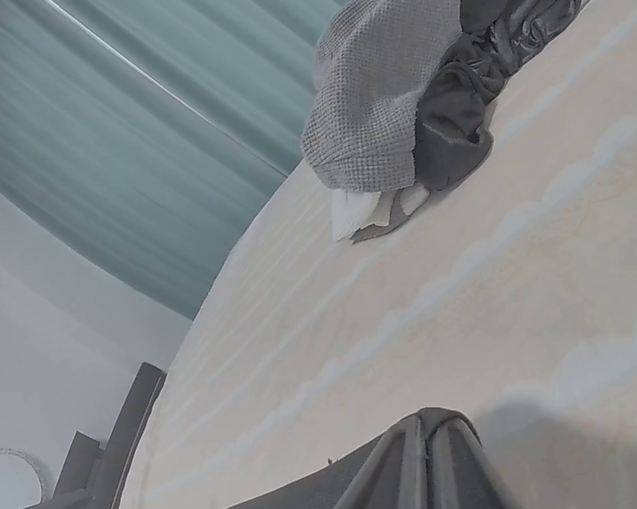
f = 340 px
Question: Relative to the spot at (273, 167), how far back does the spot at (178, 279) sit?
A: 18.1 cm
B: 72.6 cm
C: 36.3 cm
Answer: B

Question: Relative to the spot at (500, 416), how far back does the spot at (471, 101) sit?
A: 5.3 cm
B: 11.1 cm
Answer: B

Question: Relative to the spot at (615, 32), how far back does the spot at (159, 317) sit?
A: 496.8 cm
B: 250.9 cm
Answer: B

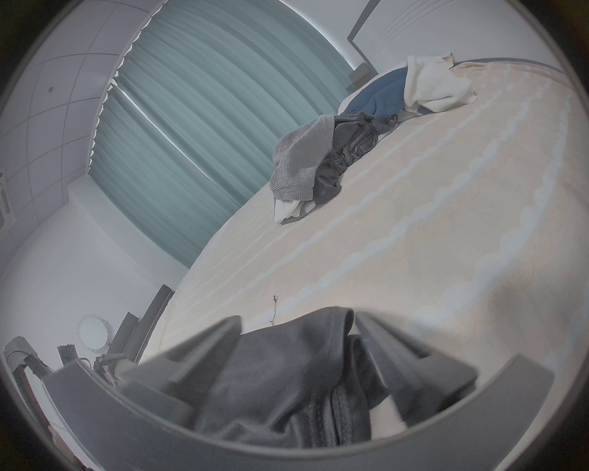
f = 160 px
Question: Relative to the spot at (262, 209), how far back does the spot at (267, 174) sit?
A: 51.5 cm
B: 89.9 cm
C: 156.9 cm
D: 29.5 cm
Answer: B

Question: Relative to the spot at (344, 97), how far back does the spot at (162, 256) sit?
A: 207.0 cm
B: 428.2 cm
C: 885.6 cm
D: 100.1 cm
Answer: D

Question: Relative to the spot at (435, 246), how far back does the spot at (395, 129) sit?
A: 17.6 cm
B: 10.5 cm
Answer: A

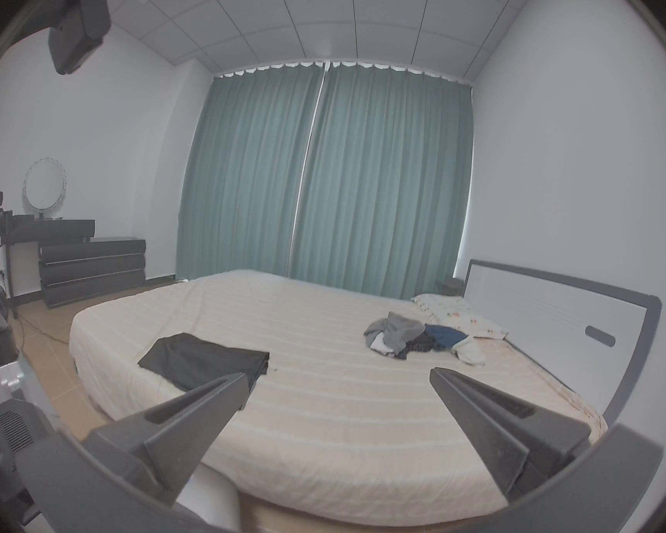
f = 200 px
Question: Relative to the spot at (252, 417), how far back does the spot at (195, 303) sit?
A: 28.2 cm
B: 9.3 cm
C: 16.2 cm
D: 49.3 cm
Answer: D

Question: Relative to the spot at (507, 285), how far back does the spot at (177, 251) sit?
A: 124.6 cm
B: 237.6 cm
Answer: A

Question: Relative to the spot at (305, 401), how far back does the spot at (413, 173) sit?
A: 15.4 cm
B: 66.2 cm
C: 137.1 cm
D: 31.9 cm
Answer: C

